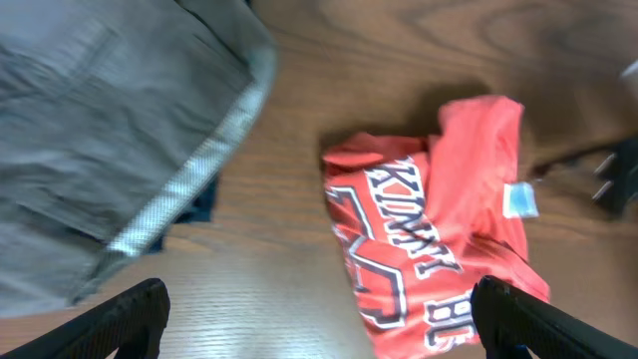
gripper close to the small white tag at <519, 203>: should it move right or left to back off?
[A] right
[B] left
=> [B] left
In which direction, left or right, would the T-shirt at <429, 235> need to slide to be horizontally centred in this wrist-camera image?
[A] right
[B] left
=> [B] left
